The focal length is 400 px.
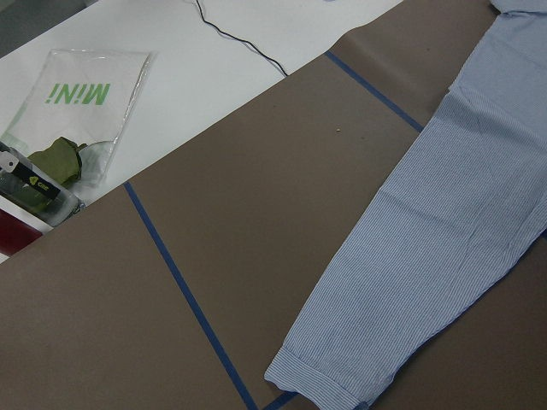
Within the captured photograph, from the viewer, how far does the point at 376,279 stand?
0.483 meters

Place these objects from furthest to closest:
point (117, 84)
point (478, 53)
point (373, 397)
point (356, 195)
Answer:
point (117, 84)
point (478, 53)
point (356, 195)
point (373, 397)

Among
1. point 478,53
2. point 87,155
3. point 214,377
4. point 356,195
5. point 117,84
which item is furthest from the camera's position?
point 117,84

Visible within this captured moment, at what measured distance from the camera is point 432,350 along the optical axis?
0.442 metres

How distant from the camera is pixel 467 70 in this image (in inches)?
23.86

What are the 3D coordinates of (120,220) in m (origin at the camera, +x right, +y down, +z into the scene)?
(-0.232, 0.020, 0.599)

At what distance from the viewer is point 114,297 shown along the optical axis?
0.543 metres

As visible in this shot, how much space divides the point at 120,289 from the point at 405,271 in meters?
0.377

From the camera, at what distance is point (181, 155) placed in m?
0.635

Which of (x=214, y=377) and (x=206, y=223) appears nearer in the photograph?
(x=214, y=377)

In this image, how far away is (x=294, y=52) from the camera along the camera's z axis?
0.841 metres

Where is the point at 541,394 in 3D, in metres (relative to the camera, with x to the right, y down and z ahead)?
(0.274, 0.192, 0.404)

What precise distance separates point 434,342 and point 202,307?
0.922 ft

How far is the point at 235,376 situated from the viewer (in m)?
0.468

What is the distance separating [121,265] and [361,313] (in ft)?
1.098

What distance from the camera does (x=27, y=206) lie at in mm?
633

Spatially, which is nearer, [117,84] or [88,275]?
[88,275]

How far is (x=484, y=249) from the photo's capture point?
48.1 cm

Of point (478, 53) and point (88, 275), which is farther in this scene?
point (478, 53)

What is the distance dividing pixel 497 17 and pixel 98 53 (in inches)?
33.19

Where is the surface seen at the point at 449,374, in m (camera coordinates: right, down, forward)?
(0.190, 0.181, 0.428)

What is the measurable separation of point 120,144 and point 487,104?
0.660m

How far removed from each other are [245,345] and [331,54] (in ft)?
1.599
